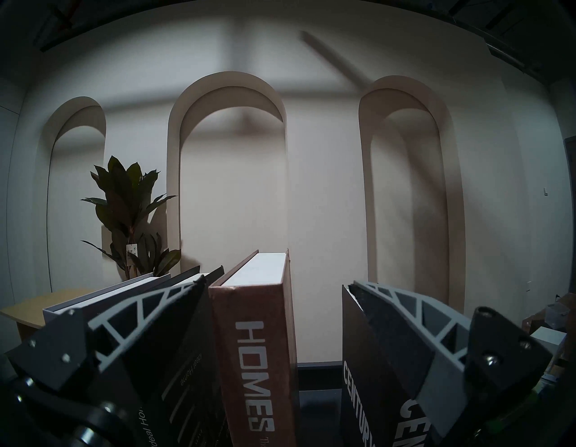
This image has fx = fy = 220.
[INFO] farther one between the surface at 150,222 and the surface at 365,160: The surface at 365,160.
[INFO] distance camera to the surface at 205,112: 158 cm.
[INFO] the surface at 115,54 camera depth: 137 cm.
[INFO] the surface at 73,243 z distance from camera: 149 cm.
